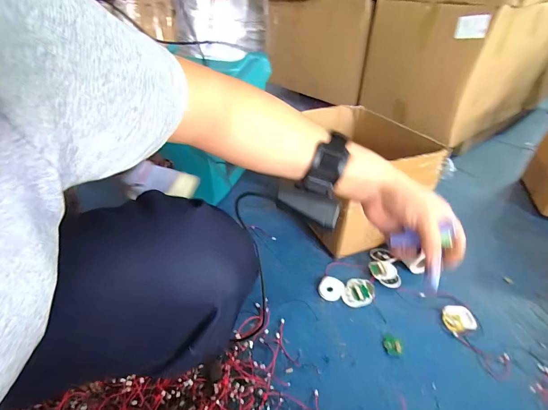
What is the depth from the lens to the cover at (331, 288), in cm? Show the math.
Edges: (317, 288), (344, 288)
Physical size parallel to the image plane: about 6.1 cm
Apparent size = 344 - 317 = 27 px
Focal length: about 310 px
Distance = focal length * physical size / apparent size = 310 * 6.1 / 27 = 70.0 cm
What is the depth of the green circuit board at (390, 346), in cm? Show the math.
Edges: (392, 335), (392, 356)
Physical size parallel to the image plane: about 4.0 cm
Apparent size = 356 - 335 = 21 px
Distance = focal length * physical size / apparent size = 310 * 4.0 / 21 = 59.0 cm
